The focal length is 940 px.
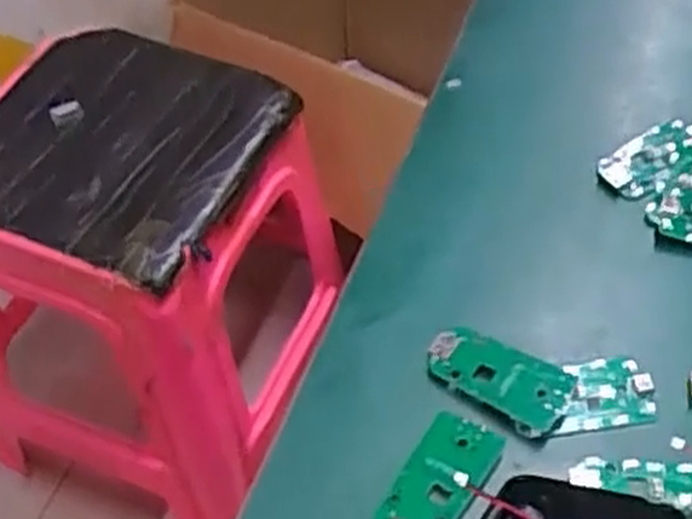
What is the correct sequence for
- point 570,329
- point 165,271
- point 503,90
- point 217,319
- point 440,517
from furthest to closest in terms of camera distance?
point 217,319
point 165,271
point 503,90
point 570,329
point 440,517

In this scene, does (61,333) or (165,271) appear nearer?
(165,271)

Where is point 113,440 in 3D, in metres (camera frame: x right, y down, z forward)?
(-0.257, 0.200, 1.033)

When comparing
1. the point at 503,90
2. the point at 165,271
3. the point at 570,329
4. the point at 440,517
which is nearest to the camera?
the point at 440,517

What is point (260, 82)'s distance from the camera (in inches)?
38.31

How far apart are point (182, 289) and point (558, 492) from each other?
0.52 metres

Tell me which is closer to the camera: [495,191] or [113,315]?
[495,191]

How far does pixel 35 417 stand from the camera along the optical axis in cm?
106.0

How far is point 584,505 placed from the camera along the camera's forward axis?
36.7cm

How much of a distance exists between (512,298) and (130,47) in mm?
620

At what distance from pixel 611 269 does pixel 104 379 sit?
91.7cm

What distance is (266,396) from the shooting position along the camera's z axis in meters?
1.11

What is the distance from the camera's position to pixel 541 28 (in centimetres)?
56.7

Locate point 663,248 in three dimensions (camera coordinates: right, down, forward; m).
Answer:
(0.156, -0.005, 0.472)

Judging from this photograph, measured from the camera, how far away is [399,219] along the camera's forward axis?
47.2 centimetres

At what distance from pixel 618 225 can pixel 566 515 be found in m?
0.17

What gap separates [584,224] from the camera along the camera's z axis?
1.615ft

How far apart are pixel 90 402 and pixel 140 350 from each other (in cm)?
47.3

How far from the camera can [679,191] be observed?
0.48 meters

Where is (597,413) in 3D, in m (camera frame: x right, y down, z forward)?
(0.108, 0.066, 0.410)

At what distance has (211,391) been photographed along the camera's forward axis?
37.48 inches

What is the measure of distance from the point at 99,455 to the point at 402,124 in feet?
1.65

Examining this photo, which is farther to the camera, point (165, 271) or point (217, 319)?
point (217, 319)
